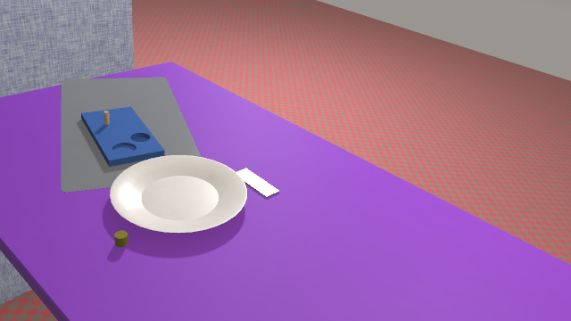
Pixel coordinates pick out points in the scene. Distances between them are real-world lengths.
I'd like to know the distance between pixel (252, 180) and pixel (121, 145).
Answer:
27 centimetres.
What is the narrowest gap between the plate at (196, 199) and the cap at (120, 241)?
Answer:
2 centimetres.
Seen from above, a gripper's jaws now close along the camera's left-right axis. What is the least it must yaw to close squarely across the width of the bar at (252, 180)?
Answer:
49 degrees.
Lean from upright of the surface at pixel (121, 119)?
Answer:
90 degrees.
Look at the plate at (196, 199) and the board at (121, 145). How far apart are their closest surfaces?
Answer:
3 centimetres.
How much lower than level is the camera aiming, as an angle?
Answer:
31 degrees.
